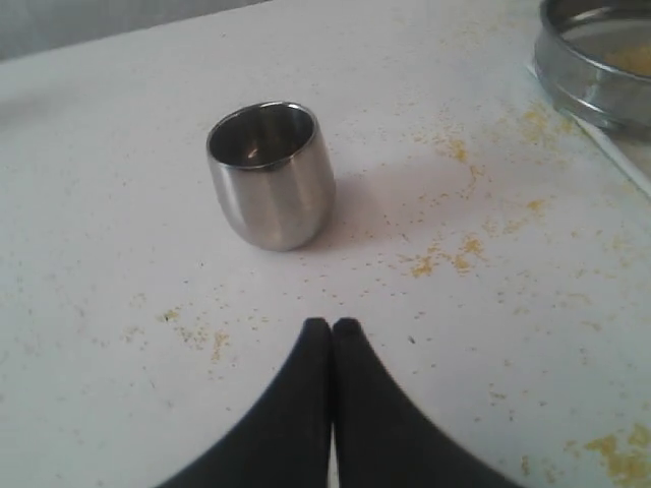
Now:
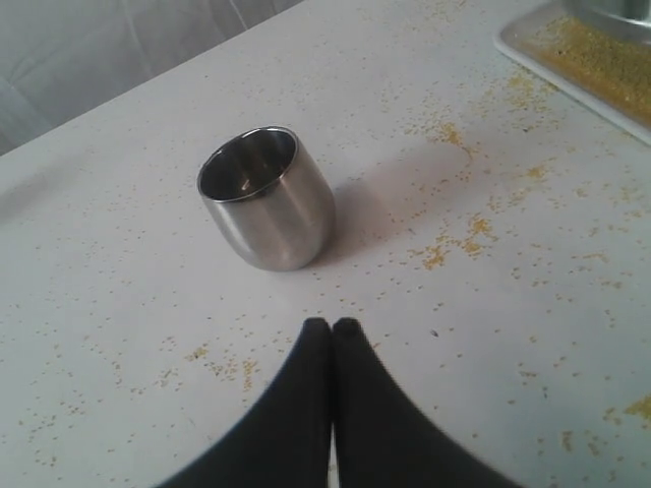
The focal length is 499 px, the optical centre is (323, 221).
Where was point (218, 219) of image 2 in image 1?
[218, 183]
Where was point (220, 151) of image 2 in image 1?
[235, 115]
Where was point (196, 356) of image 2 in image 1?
[167, 318]
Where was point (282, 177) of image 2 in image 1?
[293, 156]
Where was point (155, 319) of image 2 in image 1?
[128, 272]
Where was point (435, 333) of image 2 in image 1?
[413, 341]
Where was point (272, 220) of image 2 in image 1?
[273, 196]
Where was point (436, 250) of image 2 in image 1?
[426, 260]
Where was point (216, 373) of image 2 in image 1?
[184, 339]
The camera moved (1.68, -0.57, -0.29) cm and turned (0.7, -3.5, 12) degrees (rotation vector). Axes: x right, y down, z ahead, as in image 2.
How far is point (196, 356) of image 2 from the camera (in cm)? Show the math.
In image 1: (167, 318)
Lens distortion: small
Corrected for the turn = (167, 318) rotated by (-0.7, 3.5, -12) degrees = (223, 350)
Shift in x = 223 − 196 = 27 px
Pixels from centre = 223 − 323 = -100 px
Depth = (focal length × move right − pixels from centre × move ahead) / shift = (499 × 1.68 − (-100) × (-0.29)) / 27 = (838.32 − 29) / 27 = 809.32 / 27 = 30.0 cm
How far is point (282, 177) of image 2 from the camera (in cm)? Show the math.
In image 1: (293, 156)
Lens distortion: small
Corrected for the turn = (293, 156) rotated by (-0.7, 3.5, -12) degrees = (311, 167)
Shift in x = 311 − 282 = 29 px
Pixels from centre = 311 − 323 = -12 px
Depth = (focal length × move right − pixels from centre × move ahead) / shift = (499 × 1.68 − (-12) × (-0.29)) / 29 = (838.32 − 3.48) / 29 = 834.84 / 29 = 28.8 cm
